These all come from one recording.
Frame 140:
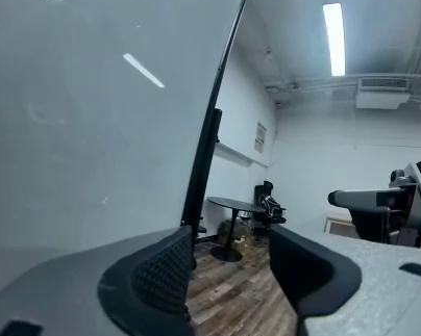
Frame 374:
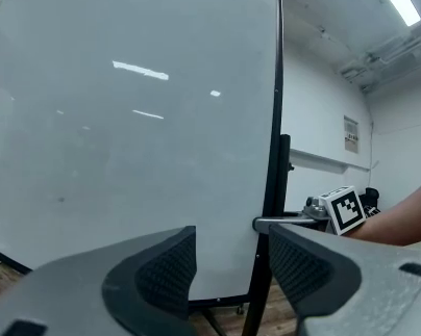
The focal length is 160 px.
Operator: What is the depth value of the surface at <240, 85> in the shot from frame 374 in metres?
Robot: 0.20
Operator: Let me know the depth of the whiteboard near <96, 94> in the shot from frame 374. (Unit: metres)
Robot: 0.17
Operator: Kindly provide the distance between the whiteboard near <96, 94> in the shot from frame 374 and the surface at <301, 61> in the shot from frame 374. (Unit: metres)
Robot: 2.61
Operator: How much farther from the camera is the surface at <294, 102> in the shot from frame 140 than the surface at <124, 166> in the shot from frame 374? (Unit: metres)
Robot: 3.29
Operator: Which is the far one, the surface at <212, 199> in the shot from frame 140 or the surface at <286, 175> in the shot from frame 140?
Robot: surface at <286, 175> in the shot from frame 140
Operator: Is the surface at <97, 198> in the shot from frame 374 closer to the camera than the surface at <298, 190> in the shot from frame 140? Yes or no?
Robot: Yes
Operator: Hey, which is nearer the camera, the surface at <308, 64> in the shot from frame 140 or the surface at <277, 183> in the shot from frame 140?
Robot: surface at <308, 64> in the shot from frame 140
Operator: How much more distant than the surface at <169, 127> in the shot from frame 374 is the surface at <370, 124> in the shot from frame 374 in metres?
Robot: 1.88
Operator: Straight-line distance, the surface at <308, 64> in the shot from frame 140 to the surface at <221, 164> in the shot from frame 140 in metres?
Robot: 2.55
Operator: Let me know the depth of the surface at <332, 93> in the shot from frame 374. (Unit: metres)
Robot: 1.86
